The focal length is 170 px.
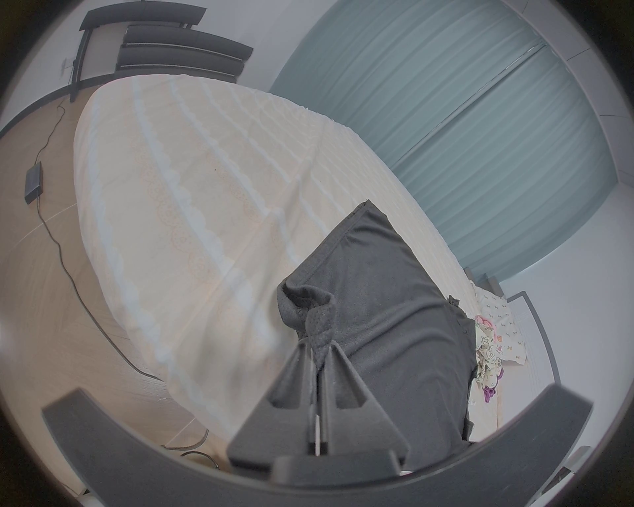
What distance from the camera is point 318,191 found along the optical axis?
281mm

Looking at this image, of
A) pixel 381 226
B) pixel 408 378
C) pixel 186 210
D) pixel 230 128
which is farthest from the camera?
pixel 381 226

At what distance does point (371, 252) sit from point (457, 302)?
1.433 ft

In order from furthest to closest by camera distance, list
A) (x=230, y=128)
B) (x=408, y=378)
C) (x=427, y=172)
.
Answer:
1. (x=427, y=172)
2. (x=230, y=128)
3. (x=408, y=378)

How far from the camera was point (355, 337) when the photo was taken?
0.531 feet

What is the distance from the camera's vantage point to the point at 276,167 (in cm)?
24.3

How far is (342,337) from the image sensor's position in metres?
0.15

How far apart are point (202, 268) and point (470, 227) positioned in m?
1.91

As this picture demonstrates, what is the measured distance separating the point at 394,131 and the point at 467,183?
78.3cm

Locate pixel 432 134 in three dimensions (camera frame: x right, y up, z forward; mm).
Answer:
(968, 996, 1076)

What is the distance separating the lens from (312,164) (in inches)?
12.38

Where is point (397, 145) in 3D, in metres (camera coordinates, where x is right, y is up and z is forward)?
(0.720, 0.955, 1.277)

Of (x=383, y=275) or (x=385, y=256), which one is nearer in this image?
(x=383, y=275)

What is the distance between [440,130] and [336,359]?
1763 mm

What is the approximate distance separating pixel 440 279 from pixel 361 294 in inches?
19.17

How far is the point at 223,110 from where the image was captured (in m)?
0.24

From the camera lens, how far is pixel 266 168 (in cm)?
22.7

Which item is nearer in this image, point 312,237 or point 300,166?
point 312,237

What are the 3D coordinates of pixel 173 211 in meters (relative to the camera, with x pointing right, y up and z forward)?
(-0.125, 0.037, 0.120)

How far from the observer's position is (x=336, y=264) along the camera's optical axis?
0.690ft

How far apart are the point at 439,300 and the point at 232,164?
1.634 feet

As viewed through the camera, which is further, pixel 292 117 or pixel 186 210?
pixel 292 117

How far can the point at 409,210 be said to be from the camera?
2.410 ft
